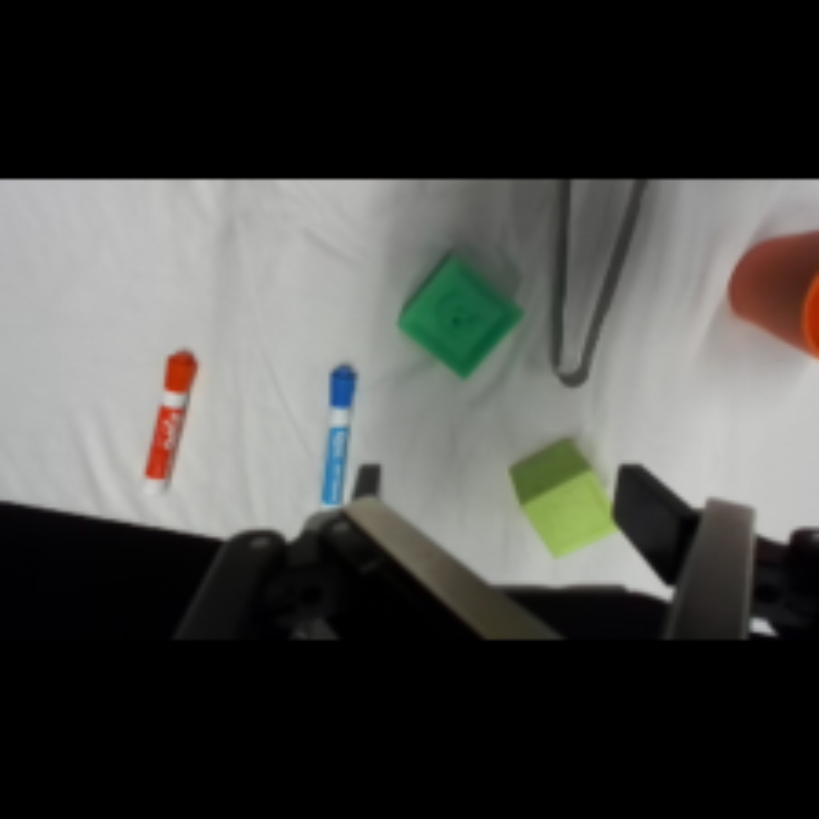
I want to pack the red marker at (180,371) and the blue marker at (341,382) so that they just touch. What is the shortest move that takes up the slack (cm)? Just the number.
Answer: 10.1
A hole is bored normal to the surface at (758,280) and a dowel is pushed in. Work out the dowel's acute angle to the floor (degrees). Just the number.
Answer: 0
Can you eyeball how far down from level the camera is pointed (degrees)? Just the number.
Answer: 70
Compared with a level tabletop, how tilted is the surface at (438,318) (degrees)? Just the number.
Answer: 8
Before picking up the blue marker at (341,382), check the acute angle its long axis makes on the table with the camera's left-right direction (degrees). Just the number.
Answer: 82
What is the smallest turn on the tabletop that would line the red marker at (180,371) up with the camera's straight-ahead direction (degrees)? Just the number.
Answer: 18
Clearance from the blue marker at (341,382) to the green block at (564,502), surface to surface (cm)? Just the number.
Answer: 13.0
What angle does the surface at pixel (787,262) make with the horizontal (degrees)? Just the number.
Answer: 89
